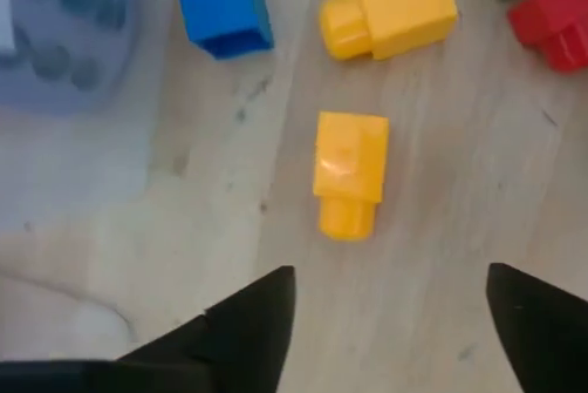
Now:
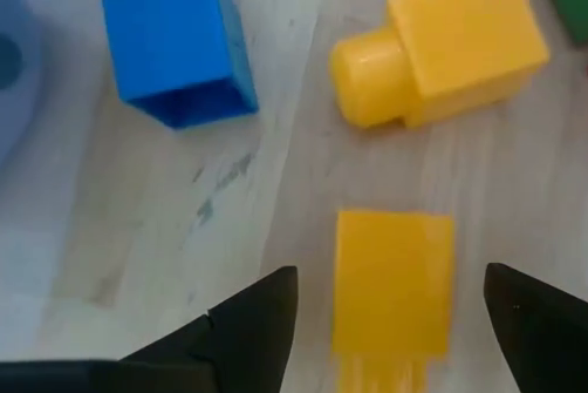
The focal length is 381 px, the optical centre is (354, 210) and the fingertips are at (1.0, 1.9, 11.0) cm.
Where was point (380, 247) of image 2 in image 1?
[342, 134]
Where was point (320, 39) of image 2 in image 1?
out of view
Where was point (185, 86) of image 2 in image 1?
[227, 32]
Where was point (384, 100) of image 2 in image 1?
[351, 41]
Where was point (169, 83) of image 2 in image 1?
[217, 30]
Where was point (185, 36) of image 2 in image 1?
[226, 0]
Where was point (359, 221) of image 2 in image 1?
[330, 119]
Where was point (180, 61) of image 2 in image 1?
[224, 16]
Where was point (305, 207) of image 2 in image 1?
[304, 113]
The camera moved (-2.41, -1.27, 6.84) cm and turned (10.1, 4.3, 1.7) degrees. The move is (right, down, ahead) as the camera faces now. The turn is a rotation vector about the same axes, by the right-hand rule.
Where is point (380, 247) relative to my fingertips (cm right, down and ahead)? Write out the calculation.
Same point in image 1: (342, 134)
Lens distortion: small
Without the rotation = (342, 134) rotated by (-10.1, -4.3, -1.7) degrees = (312, 203)
Parallax in x = 312 - 380 = -68 px
Pixels from centre = 312 - 354 = -42 px
Depth = (focal length · move right - pixels from centre · move ahead) / parallax = (381 · (-2.41) - (-42) · 6.84) / (-68) = (-918.21 - (-287.28)) / (-68) = -630.93 / (-68) = 9.3 cm
Right of the camera = (x - centre x) · depth / focal length = (380 - 354) · 9.3 / 381 = 0.6 cm
Down from the camera = (y - centre y) · depth / focal length = (247 - 210) · 9.3 / 381 = 0.9 cm
Offset = (right, down, depth) - fingertips = (0.6, 0.9, 9.3) - (1.0, 1.9, 11.0) = (-0.4, -1.0, -1.7) cm
Would the fingertips close on that exact spot? maybe
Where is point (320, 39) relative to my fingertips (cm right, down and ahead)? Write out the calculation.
Same point in image 1: out of view, so can't triangulate
Estimated depth ≈ 13.0 cm
Right of the camera = (x - centre x) · depth / focal length = (320 - 354) · 13.0 / 381 = -1.2 cm
Down from the camera = (y - centre y) · depth / focal length = (39 - 210) · 13.0 / 381 = -5.8 cm
Offset = (right, down, depth) - fingertips = (-1.2, -5.8, 13.0) - (1.0, 1.9, 11.0) = (-2.2, -7.7, 2.0) cm
Would the fingertips close on that exact spot? no
